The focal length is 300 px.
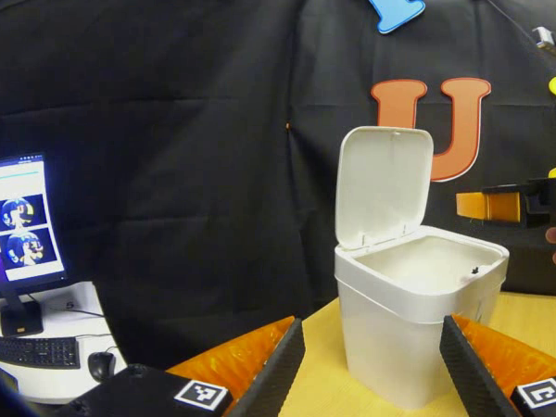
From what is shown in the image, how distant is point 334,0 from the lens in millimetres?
761

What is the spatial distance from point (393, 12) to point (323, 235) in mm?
813

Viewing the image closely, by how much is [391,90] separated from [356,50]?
0.201m

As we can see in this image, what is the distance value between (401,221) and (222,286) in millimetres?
644

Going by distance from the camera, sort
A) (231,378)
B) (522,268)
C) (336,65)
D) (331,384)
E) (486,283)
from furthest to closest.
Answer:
(336,65) > (522,268) > (331,384) > (486,283) > (231,378)

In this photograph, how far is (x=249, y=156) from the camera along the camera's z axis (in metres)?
0.858

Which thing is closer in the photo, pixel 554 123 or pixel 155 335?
pixel 554 123

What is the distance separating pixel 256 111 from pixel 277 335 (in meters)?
0.806

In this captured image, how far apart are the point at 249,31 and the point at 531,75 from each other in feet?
2.609

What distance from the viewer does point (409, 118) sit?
2.228 feet

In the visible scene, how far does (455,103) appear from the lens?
585mm

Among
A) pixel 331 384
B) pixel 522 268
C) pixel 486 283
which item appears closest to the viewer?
pixel 486 283

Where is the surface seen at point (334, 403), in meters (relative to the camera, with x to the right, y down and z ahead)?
(0.059, 0.374, 0.397)

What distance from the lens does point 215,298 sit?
0.905 m

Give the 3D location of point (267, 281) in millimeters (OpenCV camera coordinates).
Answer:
(-45, 267, 953)

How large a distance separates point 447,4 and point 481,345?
901mm

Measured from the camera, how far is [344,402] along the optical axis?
1.296 feet

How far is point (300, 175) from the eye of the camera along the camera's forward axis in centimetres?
89.0

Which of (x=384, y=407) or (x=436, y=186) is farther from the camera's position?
(x=436, y=186)

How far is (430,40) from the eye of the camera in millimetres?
597

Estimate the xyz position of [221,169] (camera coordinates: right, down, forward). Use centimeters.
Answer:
(-16.5, -12.4, 83.8)

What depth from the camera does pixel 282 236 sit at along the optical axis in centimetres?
93.8

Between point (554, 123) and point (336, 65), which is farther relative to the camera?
point (336, 65)
